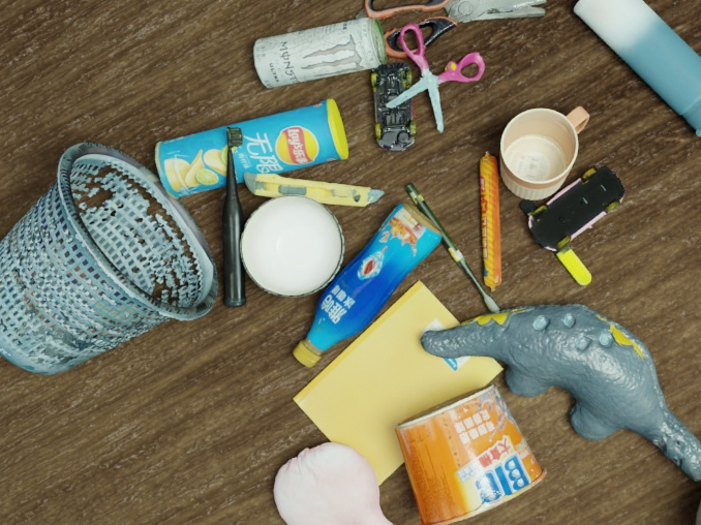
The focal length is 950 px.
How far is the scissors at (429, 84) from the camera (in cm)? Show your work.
Edge pixels: (398, 31), (484, 72)
Actual size across the view ≈ 11.0 cm
Apparent size = √((484 - 398)² + (72 - 31)²) = 95 px
Distance from the camera = focal length × actual size / apparent size = 950 × 11.0 / 95 = 110.0 cm
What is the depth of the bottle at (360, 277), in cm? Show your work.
Edge pixels: (424, 216), (298, 361)
Actual size across the view ≈ 22.0 cm
Apparent size = √((424 - 298)² + (361 - 216)²) = 192 px
Distance from the camera = focal length × actual size / apparent size = 950 × 22.0 / 192 = 108.9 cm
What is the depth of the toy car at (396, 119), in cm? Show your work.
Edge pixels: (390, 63), (396, 151)
Actual size across the view ≈ 10.4 cm
Apparent size = √((396 - 390)² + (151 - 63)²) = 88 px
Distance from the camera = focal length × actual size / apparent size = 950 × 10.4 / 88 = 112.3 cm
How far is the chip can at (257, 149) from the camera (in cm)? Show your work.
Edge pixels: (157, 173), (344, 127)
Actual size across the view ≈ 22.4 cm
Apparent size = √((344 - 157)² + (173 - 127)²) = 193 px
Distance from the camera = focal length × actual size / apparent size = 950 × 22.4 / 193 = 110.3 cm
